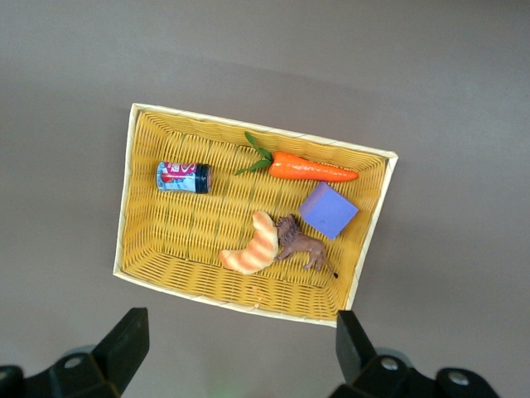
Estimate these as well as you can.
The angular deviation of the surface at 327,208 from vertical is 86°.
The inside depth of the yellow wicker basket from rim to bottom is 6.2 cm.
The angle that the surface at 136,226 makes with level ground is 69°.
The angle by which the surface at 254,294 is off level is 63°.
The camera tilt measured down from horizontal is 78°.
